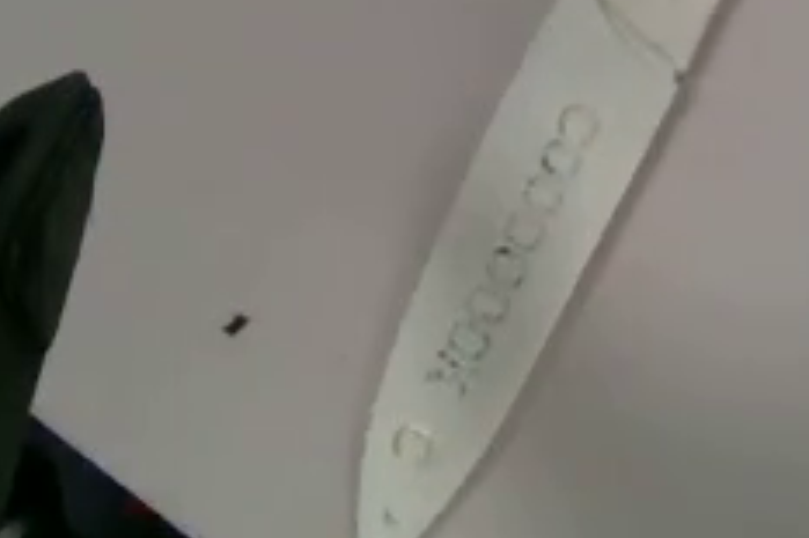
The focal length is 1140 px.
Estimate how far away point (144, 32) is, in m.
0.201
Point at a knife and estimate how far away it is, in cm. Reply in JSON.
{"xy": [585, 105], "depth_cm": 18.8}
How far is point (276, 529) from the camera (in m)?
0.196
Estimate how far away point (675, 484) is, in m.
0.188
